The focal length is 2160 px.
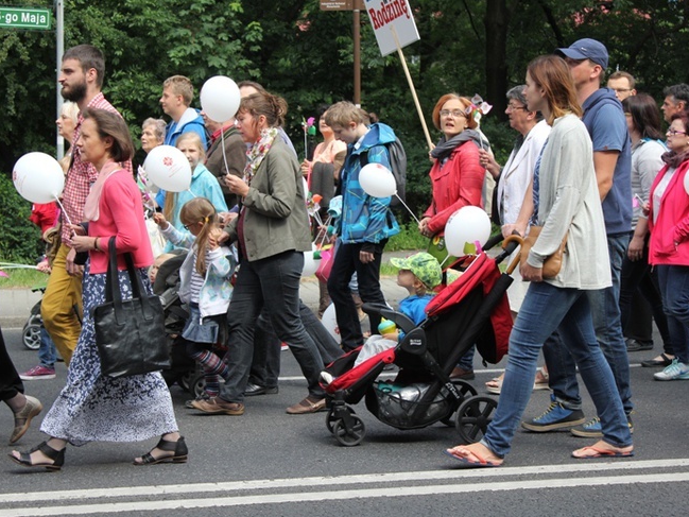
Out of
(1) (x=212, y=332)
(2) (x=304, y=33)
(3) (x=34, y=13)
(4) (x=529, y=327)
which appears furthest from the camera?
(2) (x=304, y=33)

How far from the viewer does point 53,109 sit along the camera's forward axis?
35086 mm

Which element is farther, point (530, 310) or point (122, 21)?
point (122, 21)

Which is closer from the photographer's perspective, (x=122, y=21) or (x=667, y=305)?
(x=667, y=305)

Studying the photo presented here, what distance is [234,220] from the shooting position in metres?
13.7

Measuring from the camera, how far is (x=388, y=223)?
1559 centimetres

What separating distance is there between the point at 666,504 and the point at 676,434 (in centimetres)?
267

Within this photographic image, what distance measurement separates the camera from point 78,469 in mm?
10737

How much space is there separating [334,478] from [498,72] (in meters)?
32.1

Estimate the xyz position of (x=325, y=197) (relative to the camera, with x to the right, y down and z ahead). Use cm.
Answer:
(-20, -64, 2291)

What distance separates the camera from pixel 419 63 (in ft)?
152

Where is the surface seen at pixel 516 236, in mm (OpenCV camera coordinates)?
(884, -115, 11113)

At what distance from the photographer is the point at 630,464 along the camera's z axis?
35.4 feet

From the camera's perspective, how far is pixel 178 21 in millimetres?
35453

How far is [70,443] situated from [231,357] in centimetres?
263

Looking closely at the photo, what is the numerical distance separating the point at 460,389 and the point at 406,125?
29.4 meters

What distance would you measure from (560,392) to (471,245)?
1681 mm

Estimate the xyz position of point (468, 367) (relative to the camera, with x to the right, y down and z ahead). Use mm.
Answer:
(891, 784, 15513)

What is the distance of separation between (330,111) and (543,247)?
5.91 metres

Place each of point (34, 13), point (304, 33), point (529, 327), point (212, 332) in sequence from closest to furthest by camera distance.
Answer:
point (529, 327), point (212, 332), point (34, 13), point (304, 33)

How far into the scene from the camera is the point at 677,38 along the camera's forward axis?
3991cm

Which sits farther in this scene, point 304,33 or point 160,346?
point 304,33

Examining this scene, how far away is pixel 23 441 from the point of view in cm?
1200
